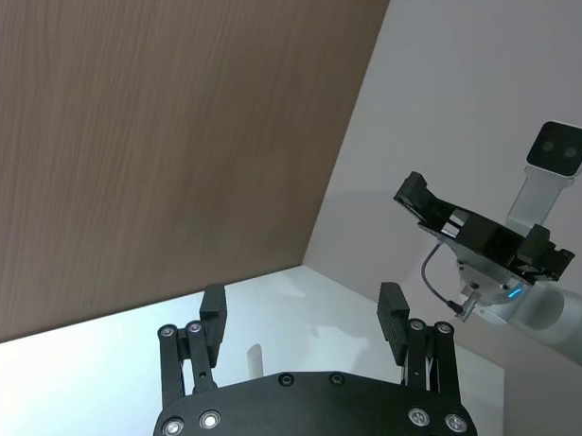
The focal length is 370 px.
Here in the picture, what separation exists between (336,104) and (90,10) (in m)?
0.541

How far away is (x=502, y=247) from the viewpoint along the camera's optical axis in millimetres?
254

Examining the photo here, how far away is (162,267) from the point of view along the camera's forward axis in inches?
22.28

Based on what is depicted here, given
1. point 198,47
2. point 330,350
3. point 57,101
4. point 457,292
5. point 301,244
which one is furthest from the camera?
point 301,244

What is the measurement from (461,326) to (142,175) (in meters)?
0.693

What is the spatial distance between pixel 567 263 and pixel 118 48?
1.416 feet

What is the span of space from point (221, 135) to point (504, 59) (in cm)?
57.5

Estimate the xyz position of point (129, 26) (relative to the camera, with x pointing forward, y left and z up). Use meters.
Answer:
(0.388, 0.170, 0.201)

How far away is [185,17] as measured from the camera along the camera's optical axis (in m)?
0.437

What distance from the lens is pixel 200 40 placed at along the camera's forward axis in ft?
1.525

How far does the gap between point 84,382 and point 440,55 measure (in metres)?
0.839

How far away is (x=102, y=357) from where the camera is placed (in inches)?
17.00

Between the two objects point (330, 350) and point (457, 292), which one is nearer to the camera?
point (330, 350)

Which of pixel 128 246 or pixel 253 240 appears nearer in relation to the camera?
pixel 128 246

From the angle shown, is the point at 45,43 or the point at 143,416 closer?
the point at 45,43

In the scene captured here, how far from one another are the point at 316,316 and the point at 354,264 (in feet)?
0.763

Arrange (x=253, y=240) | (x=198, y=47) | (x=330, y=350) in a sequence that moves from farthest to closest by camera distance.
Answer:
(x=253, y=240), (x=330, y=350), (x=198, y=47)

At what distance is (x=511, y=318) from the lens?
0.419m

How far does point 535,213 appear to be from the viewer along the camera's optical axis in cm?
34.7

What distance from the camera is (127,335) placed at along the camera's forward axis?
18.99 inches

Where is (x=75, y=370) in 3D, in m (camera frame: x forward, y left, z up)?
(0.400, 0.235, -0.166)

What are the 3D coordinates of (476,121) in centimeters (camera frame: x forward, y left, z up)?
(75.4, -37.7, 19.6)

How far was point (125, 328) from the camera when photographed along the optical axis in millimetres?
494
